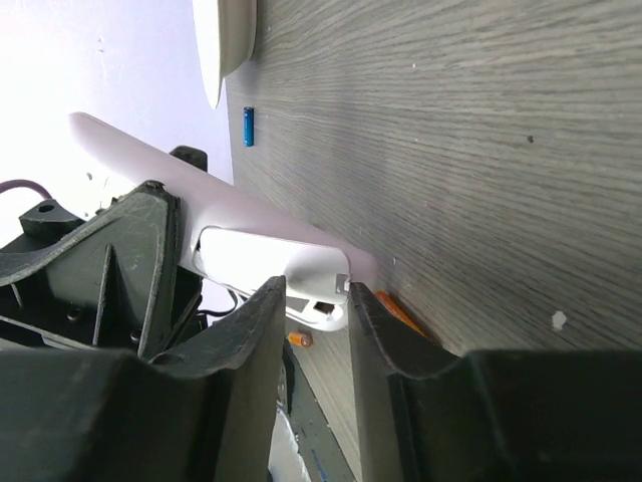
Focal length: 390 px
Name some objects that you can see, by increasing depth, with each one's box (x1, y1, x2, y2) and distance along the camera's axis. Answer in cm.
white bowl: [193, 0, 257, 108], 31.0 cm
blue battery: [244, 107, 254, 147], 40.3 cm

